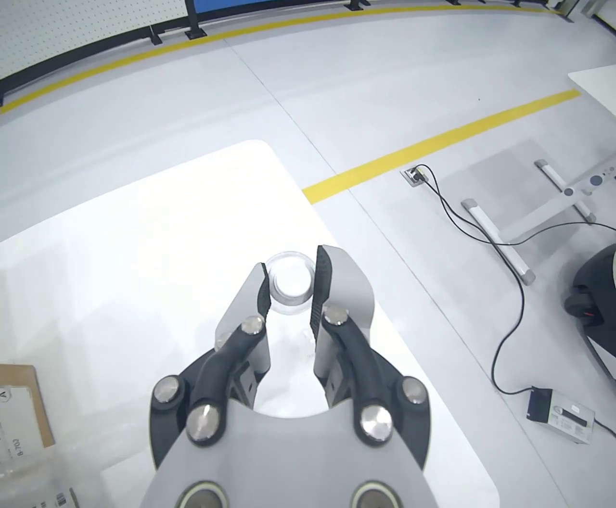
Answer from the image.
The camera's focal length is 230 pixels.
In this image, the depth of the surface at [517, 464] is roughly 0.712 metres.
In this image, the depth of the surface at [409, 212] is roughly 1.056 metres.
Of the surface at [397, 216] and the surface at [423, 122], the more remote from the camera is the surface at [423, 122].
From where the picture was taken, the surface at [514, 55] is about 1.943 metres away.
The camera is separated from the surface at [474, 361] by 0.826 metres.
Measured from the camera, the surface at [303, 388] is 0.252 metres away.
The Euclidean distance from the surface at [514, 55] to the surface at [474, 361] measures 3.042 metres.
